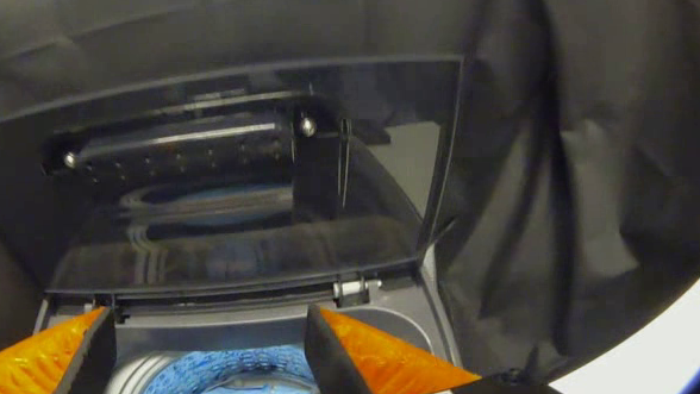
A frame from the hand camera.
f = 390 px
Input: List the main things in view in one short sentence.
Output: There is an open top-loading washing machine with a dark see-through lid, a blue textured item in its drum, dark fabric behind it, and orange and black gripper fingers.
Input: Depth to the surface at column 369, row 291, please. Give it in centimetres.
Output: 33.3 centimetres.
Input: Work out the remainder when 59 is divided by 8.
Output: The remainder is 3.
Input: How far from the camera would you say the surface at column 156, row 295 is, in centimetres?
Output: 29.8 centimetres.
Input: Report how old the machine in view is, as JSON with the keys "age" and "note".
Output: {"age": null, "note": "The machine's age can't be told from the photo."}
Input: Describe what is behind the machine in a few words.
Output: Dark, creased fabric.
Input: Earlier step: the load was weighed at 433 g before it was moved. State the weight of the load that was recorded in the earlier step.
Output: 433 g
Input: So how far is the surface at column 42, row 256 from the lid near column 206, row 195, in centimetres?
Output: 16.6 centimetres.
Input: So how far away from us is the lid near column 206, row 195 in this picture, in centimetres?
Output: 24.2 centimetres.
